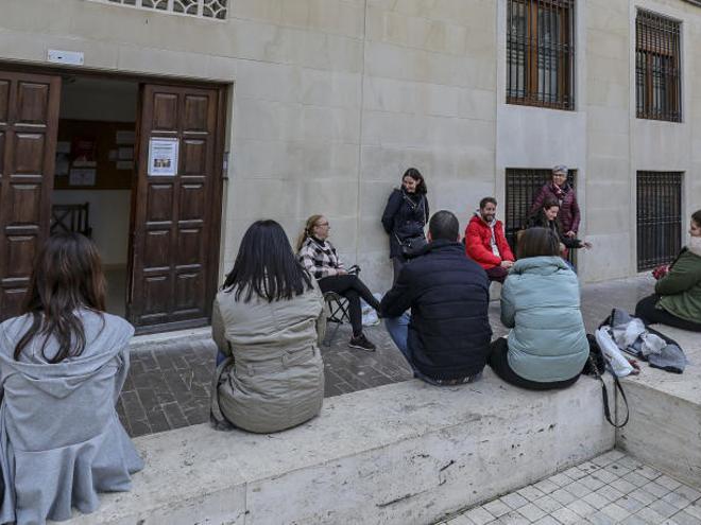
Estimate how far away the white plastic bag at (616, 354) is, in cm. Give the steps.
Edges: (598, 328), (627, 376)
True size ≈ 42.2 cm
Size in the image = √((627 − 598)² + (376 − 328)²) = 56 px
Focal length ≈ 540 px
Distance from the camera = focal length × true size / size in the image = 540 × 42.2 / 56 = 406.9 cm
